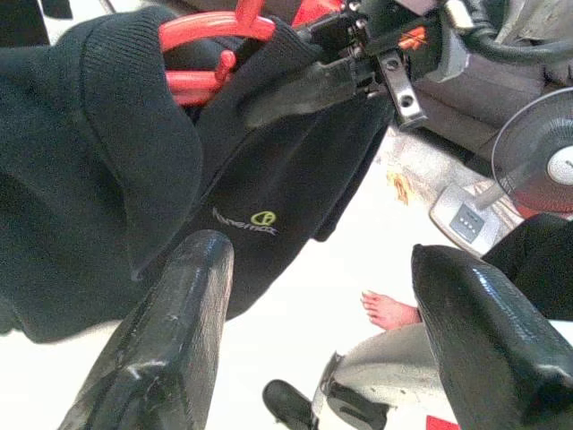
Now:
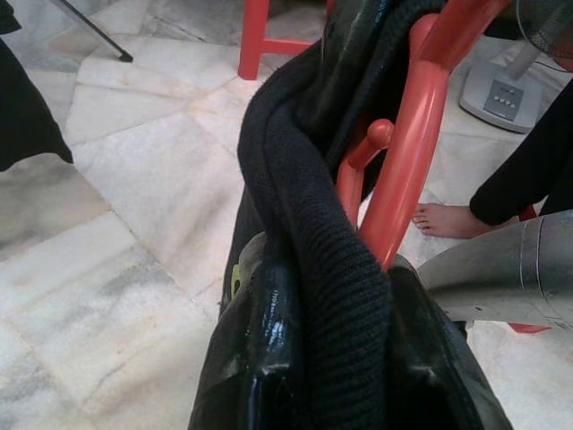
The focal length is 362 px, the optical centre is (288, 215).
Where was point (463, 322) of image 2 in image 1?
[386, 406]
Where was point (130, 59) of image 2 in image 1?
hidden
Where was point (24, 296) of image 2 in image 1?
out of view
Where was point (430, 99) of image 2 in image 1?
moved
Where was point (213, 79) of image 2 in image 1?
hidden
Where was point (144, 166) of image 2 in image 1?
hidden
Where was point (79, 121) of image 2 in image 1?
hidden
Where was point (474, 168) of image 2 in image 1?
hidden
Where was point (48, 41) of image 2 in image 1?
hidden
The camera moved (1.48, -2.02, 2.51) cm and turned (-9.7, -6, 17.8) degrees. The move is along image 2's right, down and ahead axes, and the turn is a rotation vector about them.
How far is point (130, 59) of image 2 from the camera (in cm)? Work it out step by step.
Same point in image 1: hidden, so can't triangulate
Depth ≈ 108.4 cm
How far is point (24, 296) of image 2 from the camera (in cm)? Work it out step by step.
Same point in image 1: out of view, so can't triangulate
Depth ≈ 74.5 cm
